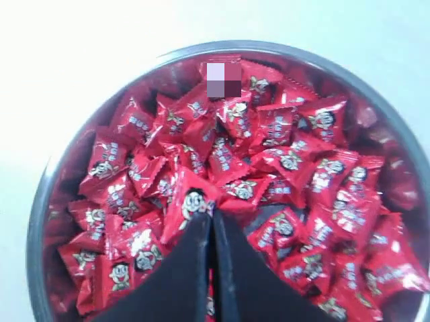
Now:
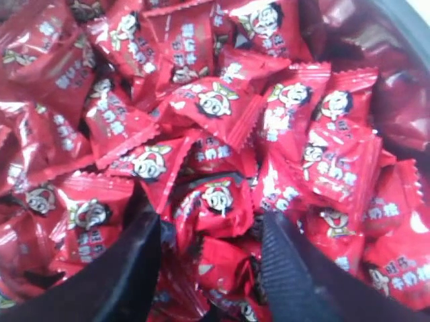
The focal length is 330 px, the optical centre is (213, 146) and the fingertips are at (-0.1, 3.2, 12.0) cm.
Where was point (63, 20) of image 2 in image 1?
[205, 102]
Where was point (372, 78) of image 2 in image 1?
[381, 162]
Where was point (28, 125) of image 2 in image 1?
[179, 158]
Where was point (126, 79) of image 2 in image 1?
[231, 138]
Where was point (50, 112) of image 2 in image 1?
[190, 152]
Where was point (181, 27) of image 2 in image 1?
[275, 117]
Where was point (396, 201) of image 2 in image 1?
[386, 235]
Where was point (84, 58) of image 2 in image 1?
[214, 125]
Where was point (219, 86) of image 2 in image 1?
[292, 153]
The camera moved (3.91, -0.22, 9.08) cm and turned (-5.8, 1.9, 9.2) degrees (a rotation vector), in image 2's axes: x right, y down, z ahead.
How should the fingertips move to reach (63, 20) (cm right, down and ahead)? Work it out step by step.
Same point in image 1: (205, 102)
Lens distortion: small
Without the rotation = (205, 102) rotated by (5.8, -1.9, -9.2) degrees = (184, 70)
Disparity in x = 184 - 63 = 121 px
Pixels from centre = 184 - 213 = -29 px
Depth = (focal length * move right - pixels from centre * move ahead) / disparity = (330 * 3.91 - (-29) * 9.08) / 121 = (1290.3 - (-263.32)) / 121 = 1553.62 / 121 = 12.8 cm
Right of the camera = (x - centre x) * depth / focal length = (63 - 213) * 12.8 / 330 = -5.8 cm
Down from the camera = (y - centre y) * depth / focal length = (20 - 146) * 12.8 / 330 = -4.9 cm
Offset = (right, down, depth) - fingertips = (-5.8, -4.9, 12.8) - (-0.1, 3.2, 12.0) = (-5.7, -8.1, 0.8) cm
Is that point where the fingertips would close? no
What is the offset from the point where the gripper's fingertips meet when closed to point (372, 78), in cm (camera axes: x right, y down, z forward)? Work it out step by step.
Same point in image 1: (381, 162)
Lens distortion: small
Without the rotation = (381, 162) rotated by (5.8, -1.9, -9.2) degrees = (366, 103)
Disparity in y = 103 - 78 = 25 px
Pixels from centre = 103 - 146 = -43 px
Depth = (focal length * move down - pixels from centre * move ahead) / disparity = (330 * (-0.22) - (-43) * 9.08) / 25 = (-72.6 - (-390.44)) / 25 = 317.84 / 25 = 12.7 cm
Right of the camera = (x - centre x) * depth / focal length = (372 - 213) * 12.7 / 330 = 6.1 cm
Down from the camera = (y - centre y) * depth / focal length = (78 - 146) * 12.7 / 330 = -2.6 cm
Offset = (right, down, depth) - fingertips = (6.1, -2.6, 12.7) - (-0.1, 3.2, 12.0) = (6.2, -5.8, 0.7) cm
Is that point where the fingertips would close? no
